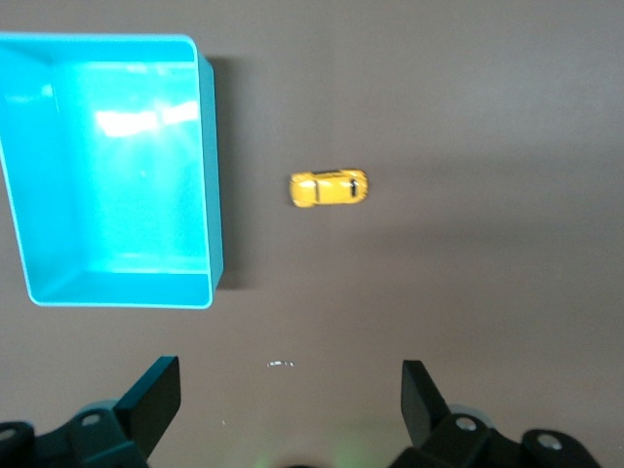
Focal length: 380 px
What is the position of the car in centimeters, measured from the camera along the axes x right, y forward, z up?

(1.9, 52.1, 6.7)

